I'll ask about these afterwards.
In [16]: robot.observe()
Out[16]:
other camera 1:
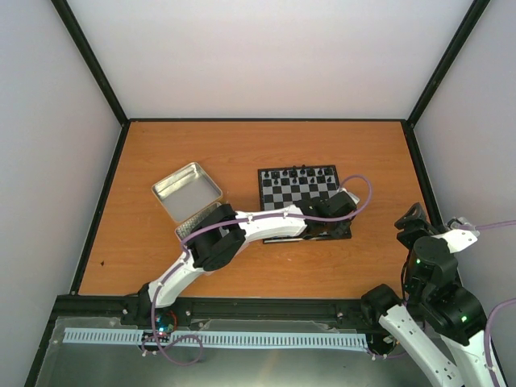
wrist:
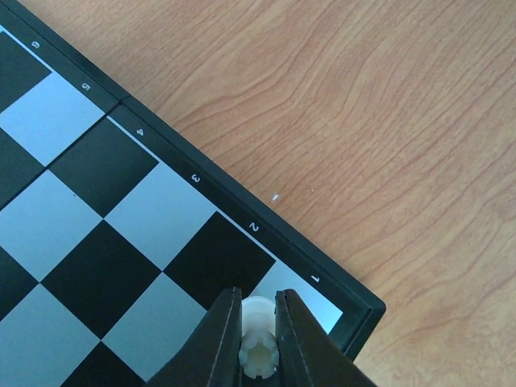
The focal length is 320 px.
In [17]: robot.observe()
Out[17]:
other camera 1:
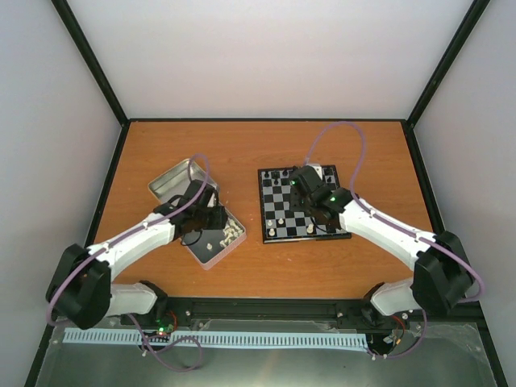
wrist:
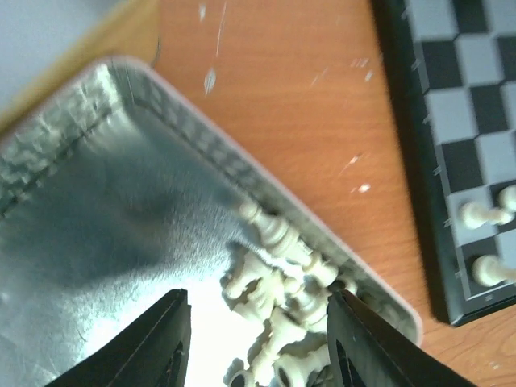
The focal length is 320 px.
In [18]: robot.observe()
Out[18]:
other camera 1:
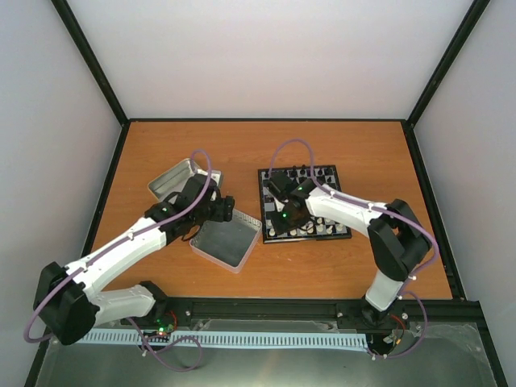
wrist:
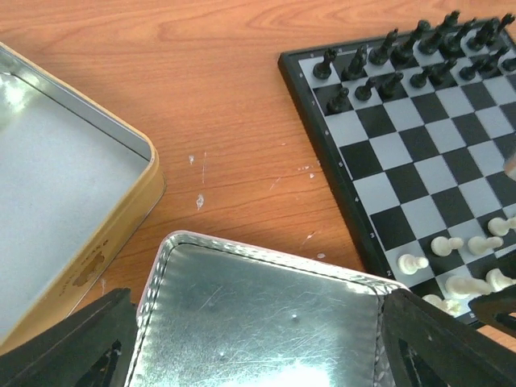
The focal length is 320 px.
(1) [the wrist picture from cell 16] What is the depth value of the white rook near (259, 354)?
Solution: 0.084 meters
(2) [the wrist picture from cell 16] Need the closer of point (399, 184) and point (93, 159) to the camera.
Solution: Point (93, 159)
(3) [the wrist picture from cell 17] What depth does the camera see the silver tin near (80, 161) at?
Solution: 0.145 meters
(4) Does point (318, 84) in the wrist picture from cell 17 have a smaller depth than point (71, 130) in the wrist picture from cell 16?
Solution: No
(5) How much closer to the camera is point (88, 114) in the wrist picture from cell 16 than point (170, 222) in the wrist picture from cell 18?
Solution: 0.116 meters
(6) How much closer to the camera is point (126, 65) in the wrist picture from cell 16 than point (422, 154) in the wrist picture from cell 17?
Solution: 0.028 meters
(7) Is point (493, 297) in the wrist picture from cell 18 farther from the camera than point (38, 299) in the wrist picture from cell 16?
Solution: Yes
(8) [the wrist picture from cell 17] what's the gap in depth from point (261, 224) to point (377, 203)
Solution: 0.042 meters
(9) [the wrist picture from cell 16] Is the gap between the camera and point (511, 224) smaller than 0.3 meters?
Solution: Yes
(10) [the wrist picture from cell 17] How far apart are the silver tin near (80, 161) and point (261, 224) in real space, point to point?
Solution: 0.089 meters
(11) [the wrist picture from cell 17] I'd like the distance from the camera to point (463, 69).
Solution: 0.198 meters
